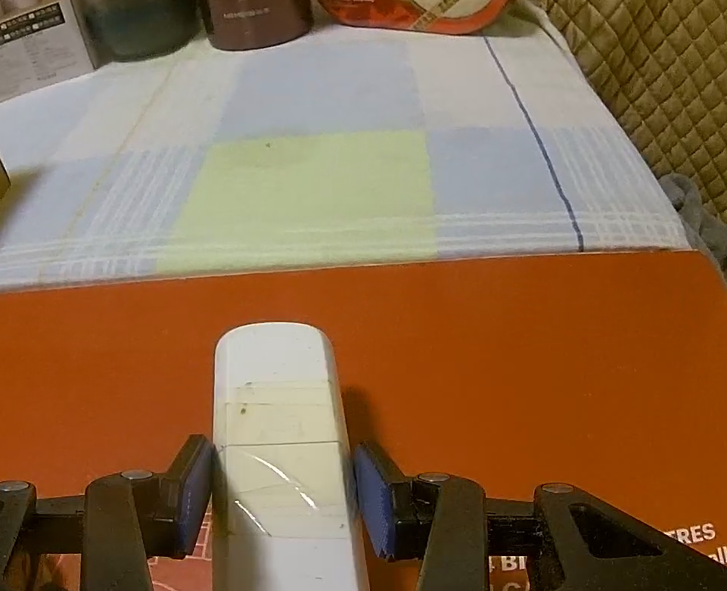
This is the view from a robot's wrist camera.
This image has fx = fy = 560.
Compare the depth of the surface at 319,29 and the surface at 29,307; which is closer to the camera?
The surface at 29,307 is closer to the camera.

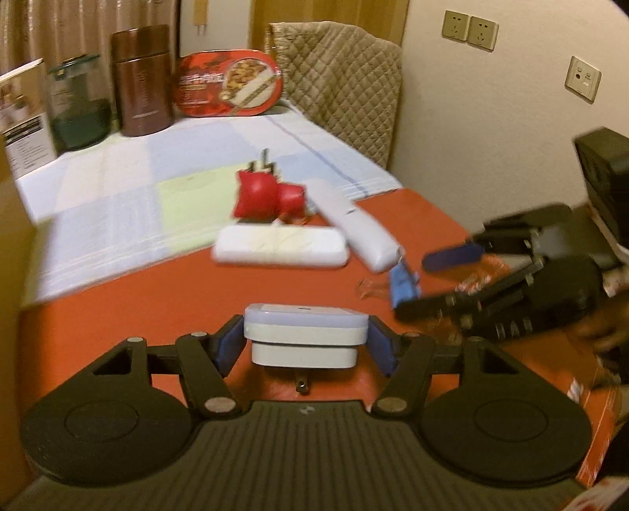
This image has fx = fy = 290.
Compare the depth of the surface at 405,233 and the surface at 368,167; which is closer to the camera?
The surface at 405,233 is closer to the camera.

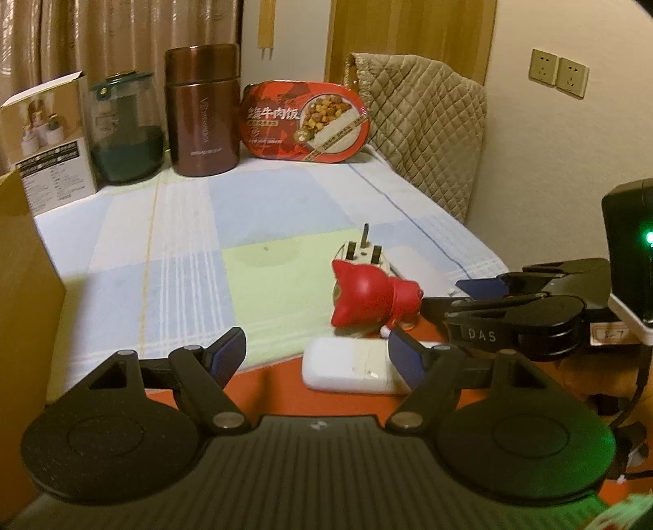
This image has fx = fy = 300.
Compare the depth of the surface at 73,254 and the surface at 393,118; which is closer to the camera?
The surface at 73,254 is closer to the camera.

